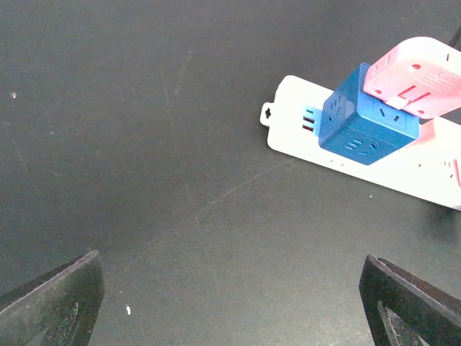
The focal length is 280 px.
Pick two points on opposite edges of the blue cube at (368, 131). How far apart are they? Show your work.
True size ≈ 7.6 cm
Edge pixels: (332, 93), (389, 154)
Size in the image = √((389 - 332)² + (154 - 93)²) = 83 px
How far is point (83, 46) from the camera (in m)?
0.28
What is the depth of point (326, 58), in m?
0.36
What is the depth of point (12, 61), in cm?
25.4
